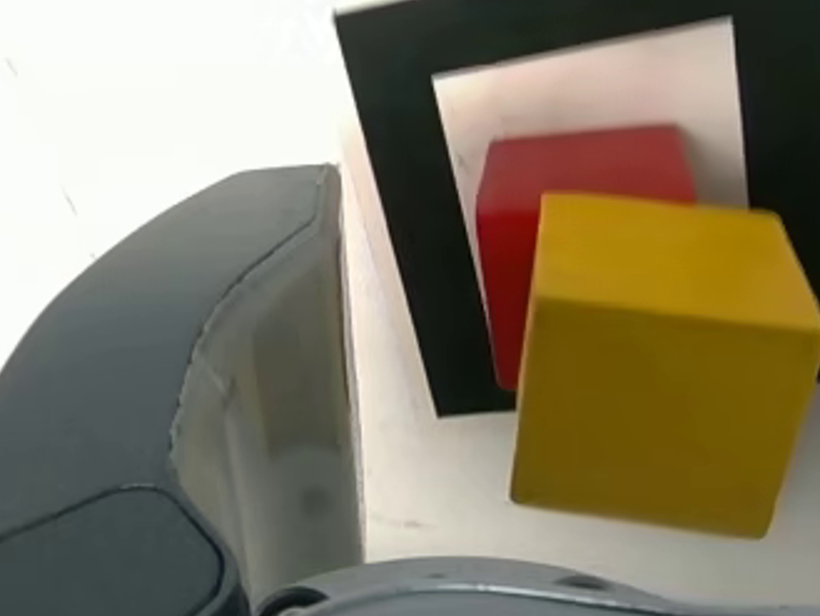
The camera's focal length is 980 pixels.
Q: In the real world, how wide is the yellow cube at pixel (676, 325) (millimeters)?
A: Looks like 41 millimeters.
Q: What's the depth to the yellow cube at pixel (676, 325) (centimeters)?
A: It's roughly 14.1 centimeters from the lens.
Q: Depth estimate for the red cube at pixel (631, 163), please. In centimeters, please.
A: The camera is 19.0 centimeters from the red cube at pixel (631, 163).
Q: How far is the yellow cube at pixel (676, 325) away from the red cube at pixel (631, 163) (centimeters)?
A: Straight line: 5.8 centimeters.
